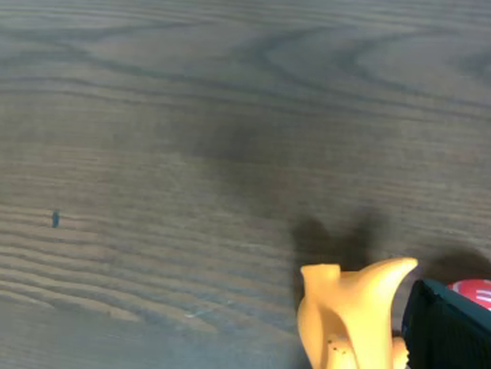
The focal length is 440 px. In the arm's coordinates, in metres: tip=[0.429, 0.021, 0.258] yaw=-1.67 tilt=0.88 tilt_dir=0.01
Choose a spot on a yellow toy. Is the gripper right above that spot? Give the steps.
Yellow toy: pixel (357, 357)
Going straight down, the gripper lands at: (228, 331)
Gap right in the image ≈ 0.078 m
Gap up in the image ≈ -0.015 m
Image right, in the arm's axes = (cos(yaw), sin(yaw)) = (cos(-1.67), sin(-1.67)) = (-0.099, -0.995)
Image up, in the arm's axes = (-sin(yaw), cos(yaw)) = (0.995, -0.099)
Move = gap right · image right + gap up · image up = 0.078 · (-0.099, -0.995) + (-0.015) · (0.995, -0.099) = (-0.023, -0.076) m
New position = tip + move = (0.429, 0.021) + (-0.023, -0.076) = (0.406, -0.055) m
Length of the move = √((-0.023)² + (-0.076)²) = 0.079 m
Lined up (within 0.02 m)? 0.079 ≥ 0.02, so no
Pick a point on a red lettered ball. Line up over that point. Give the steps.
Red lettered ball: pixel (484, 290)
Going straight down, the gripper lands at: (228, 331)
Gap right in the image ≈ 0.163 m
Gap up in the image ≈ 0.022 m
Image right, in the arm's axes = (cos(yaw), sin(yaw)) = (cos(-1.67), sin(-1.67)) = (-0.099, -0.995)
Image up, in the arm's axes = (-sin(yaw), cos(yaw)) = (0.995, -0.099)
Move = gap right · image right + gap up · image up = 0.163 · (-0.099, -0.995) + 0.022 · (0.995, -0.099) = (0.006, -0.164) m
New position = tip + move = (0.429, 0.021) + (0.006, -0.164) = (0.435, -0.143) m
Length of the move = √(0.006² + (-0.164)²) = 0.164 m
Lined up before the move (within 0.02 m)? 0.164 ≥ 0.02, so no
